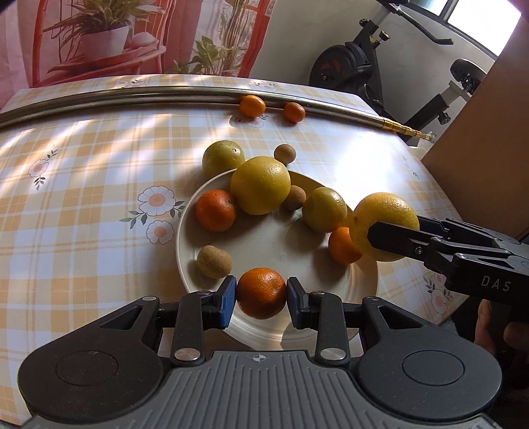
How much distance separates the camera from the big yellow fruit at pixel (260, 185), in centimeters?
21.8 cm

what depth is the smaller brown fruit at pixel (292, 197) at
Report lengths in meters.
0.255 m

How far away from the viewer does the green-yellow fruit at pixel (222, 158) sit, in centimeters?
24.4 cm

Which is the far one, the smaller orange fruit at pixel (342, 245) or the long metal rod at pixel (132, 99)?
the long metal rod

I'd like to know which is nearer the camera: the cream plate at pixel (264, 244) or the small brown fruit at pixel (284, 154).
the cream plate

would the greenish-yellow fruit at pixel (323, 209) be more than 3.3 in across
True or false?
false

